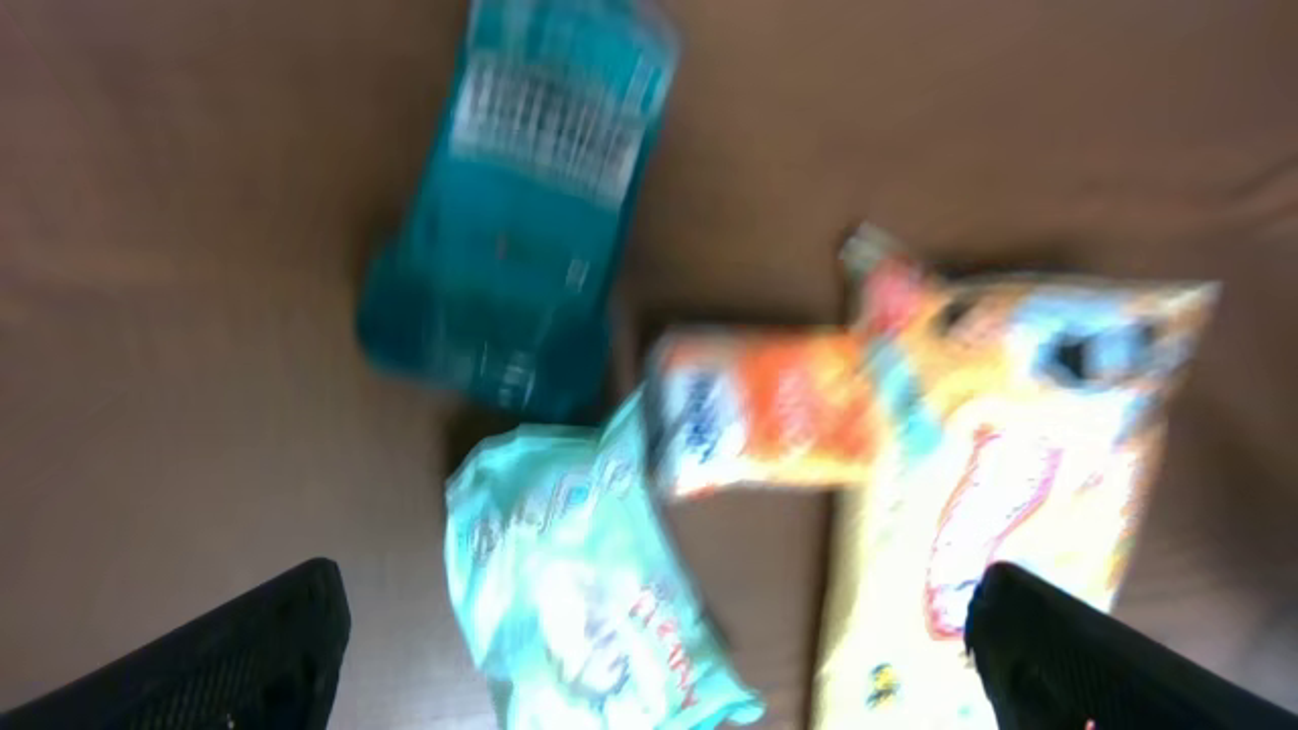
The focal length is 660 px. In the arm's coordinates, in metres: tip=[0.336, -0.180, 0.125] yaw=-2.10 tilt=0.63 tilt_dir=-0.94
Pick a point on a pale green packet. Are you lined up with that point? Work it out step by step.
Pale green packet: at (597, 651)
Where the gripper would land, going straight down: (552, 520)
Gap right in the picture ≈ 0.015 m
Gap up in the picture ≈ -0.039 m
Picture right, in the arm's axes = (cos(yaw), sin(yaw)) = (cos(-2.10), sin(-2.10)) = (-0.505, -0.863)
Picture up, in the arm's axes = (-sin(yaw), cos(yaw)) = (0.863, -0.505)
Move = gap right × picture right + gap up × picture up = 0.015 × (-0.505, -0.863) + (-0.039) × (0.863, -0.505) = (-0.041, 0.007) m
New position = tip + move = (0.336, -0.180) + (-0.041, 0.007) = (0.295, -0.173) m
Distance to move = √((-0.041)² + 0.007²) = 0.042 m
Lined up (within 0.02 m)? 0.042 ≥ 0.02, so no
